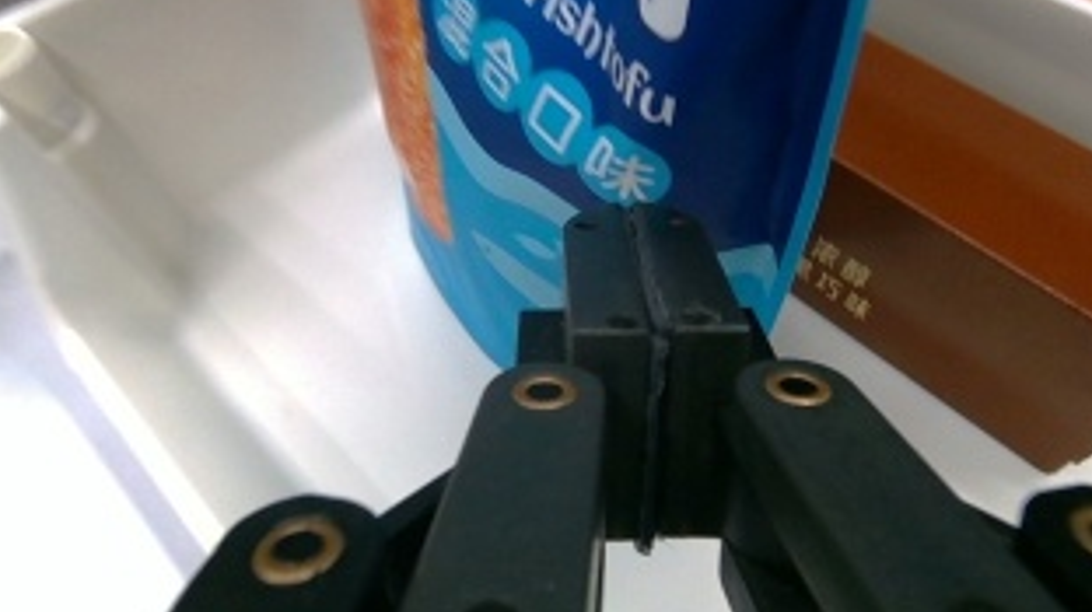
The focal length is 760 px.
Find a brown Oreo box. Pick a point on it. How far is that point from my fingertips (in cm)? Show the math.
Where the fingertips would meet: at (622, 258), depth ≈ 11.2 cm
Brown Oreo box: at (1023, 274), depth ≈ 15.8 cm
Forward = object depth − fingertip depth = 15.8 − 11.2 = 4.6 cm
Right of the fingertips ≈ 8.7 cm
Down from the fingertips ≈ 0.6 cm
Distance = √(forward² + right² + down²) = √(4.6² + 8.7² + 0.6²) = 9.9 cm
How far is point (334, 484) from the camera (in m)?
0.188
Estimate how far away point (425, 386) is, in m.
0.204
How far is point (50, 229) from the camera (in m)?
0.172
